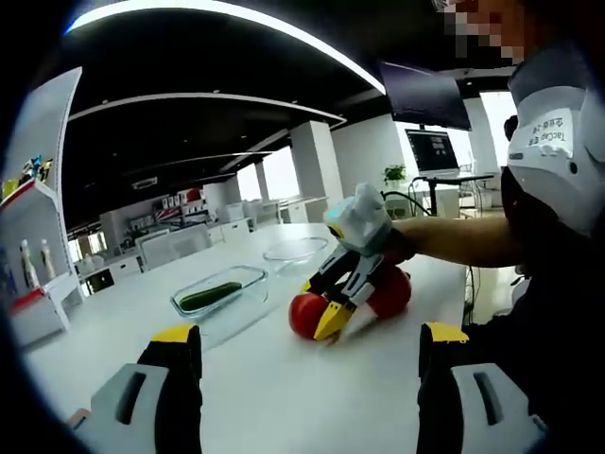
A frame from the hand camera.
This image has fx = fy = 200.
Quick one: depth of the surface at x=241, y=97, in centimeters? 253.8 cm
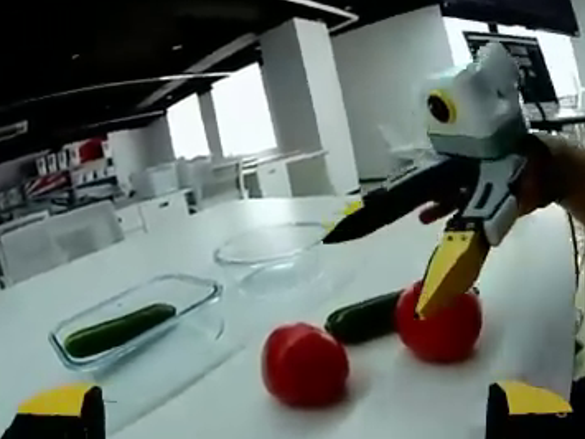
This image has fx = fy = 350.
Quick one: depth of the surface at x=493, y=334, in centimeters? 27.1 cm
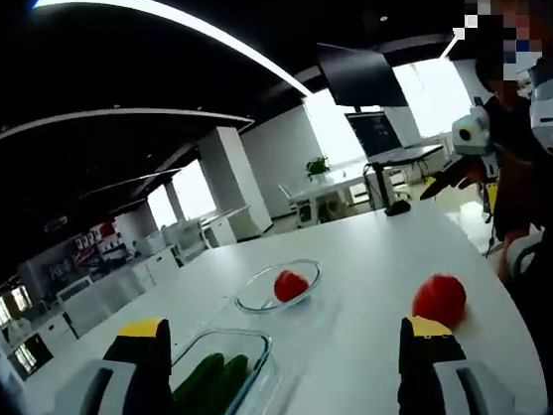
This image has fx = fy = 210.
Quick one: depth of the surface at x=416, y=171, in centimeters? 372.6 cm
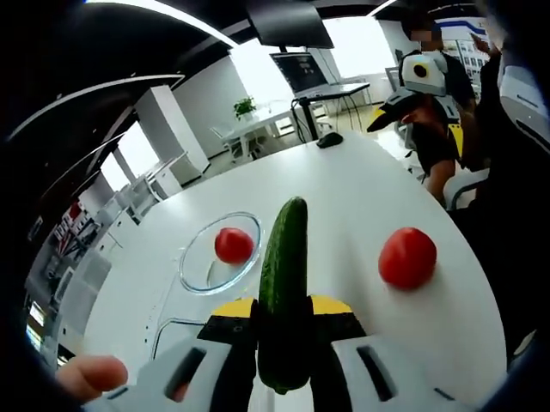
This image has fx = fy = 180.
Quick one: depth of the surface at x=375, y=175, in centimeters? 37.1 cm
